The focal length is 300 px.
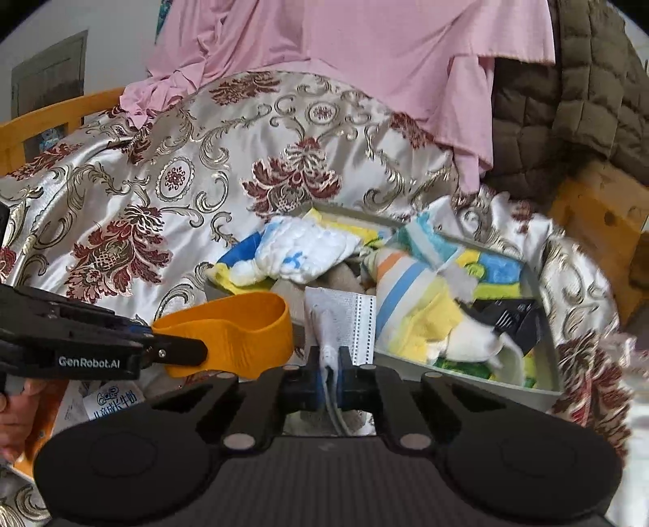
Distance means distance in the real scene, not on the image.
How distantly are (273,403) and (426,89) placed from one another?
0.919 metres

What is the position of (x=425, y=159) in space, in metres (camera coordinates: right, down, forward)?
(0.182, -0.228, 0.508)

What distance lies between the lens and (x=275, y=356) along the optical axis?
18.6cm

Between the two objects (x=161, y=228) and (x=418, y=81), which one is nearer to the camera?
(x=161, y=228)

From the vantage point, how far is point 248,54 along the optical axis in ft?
2.422

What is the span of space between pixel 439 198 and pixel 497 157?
0.673ft

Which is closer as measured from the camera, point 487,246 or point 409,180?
point 487,246

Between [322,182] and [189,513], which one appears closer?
[189,513]

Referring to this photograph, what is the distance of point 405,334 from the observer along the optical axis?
234 millimetres

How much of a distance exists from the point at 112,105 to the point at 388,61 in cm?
80.8

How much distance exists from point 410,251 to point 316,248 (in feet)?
0.378

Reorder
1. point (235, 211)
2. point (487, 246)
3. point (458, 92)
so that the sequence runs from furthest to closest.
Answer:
point (458, 92)
point (235, 211)
point (487, 246)

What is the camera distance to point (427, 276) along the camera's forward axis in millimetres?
255

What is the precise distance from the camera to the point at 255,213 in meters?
0.465

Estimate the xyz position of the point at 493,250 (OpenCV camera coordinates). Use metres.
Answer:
(0.241, -0.046, 0.390)

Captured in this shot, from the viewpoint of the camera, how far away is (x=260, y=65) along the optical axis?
0.773 m

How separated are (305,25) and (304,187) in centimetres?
62.4

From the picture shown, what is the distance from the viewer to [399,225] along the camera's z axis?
0.439 metres

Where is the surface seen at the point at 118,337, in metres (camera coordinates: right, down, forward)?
(-0.105, 0.028, 0.123)

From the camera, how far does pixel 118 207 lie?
377 millimetres

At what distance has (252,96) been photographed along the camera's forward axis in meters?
0.510

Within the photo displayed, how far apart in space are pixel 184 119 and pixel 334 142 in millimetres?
296

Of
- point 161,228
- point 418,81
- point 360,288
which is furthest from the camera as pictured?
point 418,81
